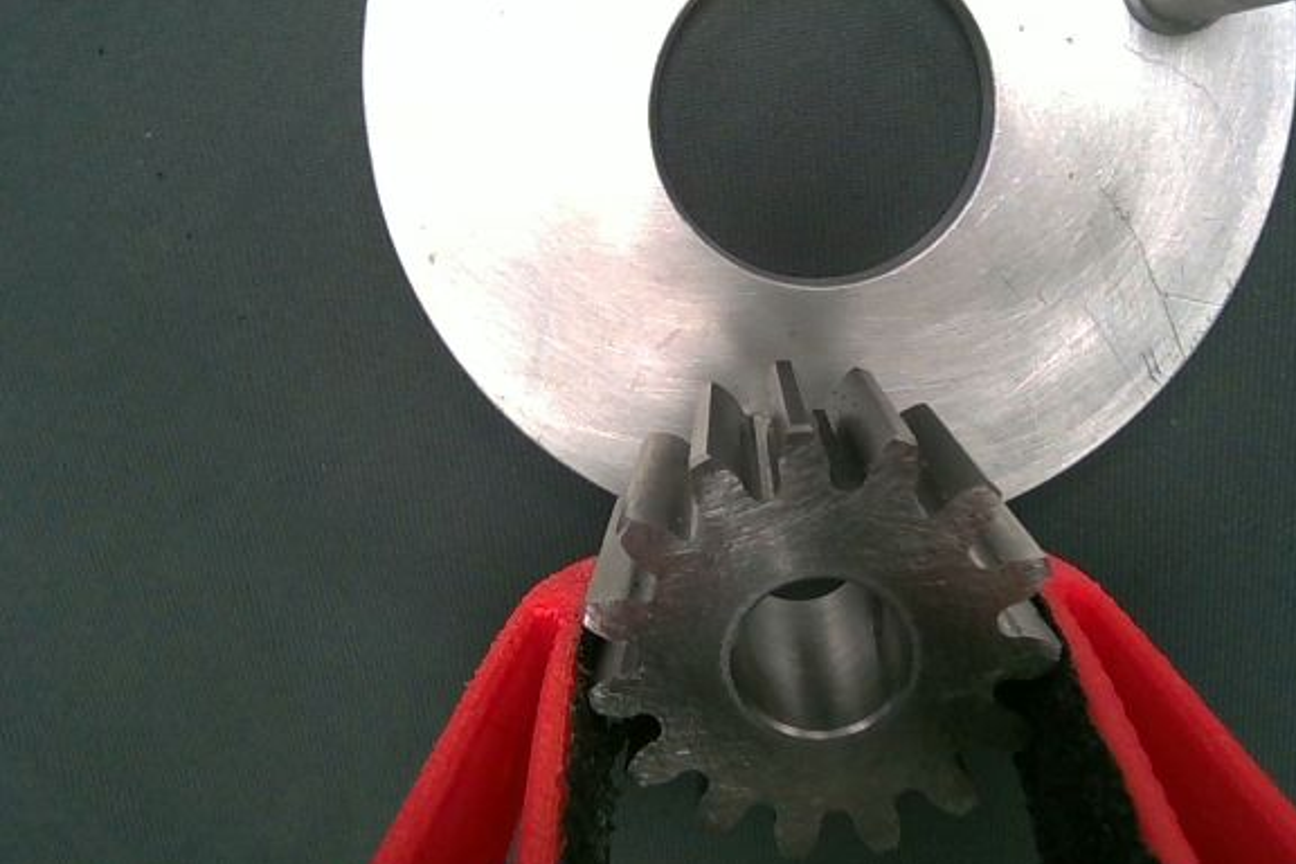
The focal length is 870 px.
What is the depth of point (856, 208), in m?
0.138
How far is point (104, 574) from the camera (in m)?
0.159
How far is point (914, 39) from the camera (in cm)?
13.1
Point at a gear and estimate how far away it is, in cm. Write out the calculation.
Pixel: (797, 619)
Opposite edges: (725, 827), (914, 407)
Apparent span = √((914 − 725)² + (827 − 407)²) = 461 px
Real span ≈ 4.5 cm
Depth = focal length × real span ÷ apparent span = 870 × 4.5 ÷ 461 = 8.5 cm
